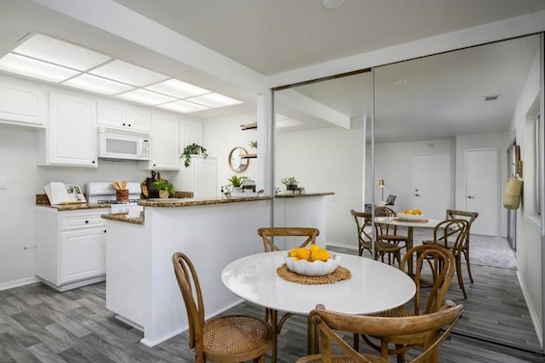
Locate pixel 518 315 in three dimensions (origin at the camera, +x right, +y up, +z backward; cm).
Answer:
(212, -116, -275)

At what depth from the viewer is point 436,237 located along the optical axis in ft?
9.30

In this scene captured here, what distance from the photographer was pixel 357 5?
210 cm

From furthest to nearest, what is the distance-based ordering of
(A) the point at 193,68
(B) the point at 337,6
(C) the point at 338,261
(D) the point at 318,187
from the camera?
1. (D) the point at 318,187
2. (A) the point at 193,68
3. (B) the point at 337,6
4. (C) the point at 338,261

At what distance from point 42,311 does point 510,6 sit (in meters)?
4.54

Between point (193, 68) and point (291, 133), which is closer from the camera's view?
point (193, 68)

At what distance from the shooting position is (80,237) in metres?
3.43

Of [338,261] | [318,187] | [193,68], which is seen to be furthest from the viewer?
[318,187]

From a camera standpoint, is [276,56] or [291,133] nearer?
[276,56]

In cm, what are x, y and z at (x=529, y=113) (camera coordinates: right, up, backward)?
(202, 54, -248)

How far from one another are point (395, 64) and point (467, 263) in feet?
6.33

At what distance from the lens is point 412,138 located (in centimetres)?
319

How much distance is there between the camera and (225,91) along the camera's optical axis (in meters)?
3.34

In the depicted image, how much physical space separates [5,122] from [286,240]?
336 cm

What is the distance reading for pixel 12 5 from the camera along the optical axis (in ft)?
5.77

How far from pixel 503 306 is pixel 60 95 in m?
5.17

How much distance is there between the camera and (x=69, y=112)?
3623 millimetres

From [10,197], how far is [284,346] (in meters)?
3.49

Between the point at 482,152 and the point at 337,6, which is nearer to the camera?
the point at 337,6

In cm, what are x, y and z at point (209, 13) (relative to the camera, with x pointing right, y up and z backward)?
(-46, 122, -217)

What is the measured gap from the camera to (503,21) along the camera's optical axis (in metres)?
2.33

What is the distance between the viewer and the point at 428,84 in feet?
10.1

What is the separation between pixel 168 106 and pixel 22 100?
5.85 feet
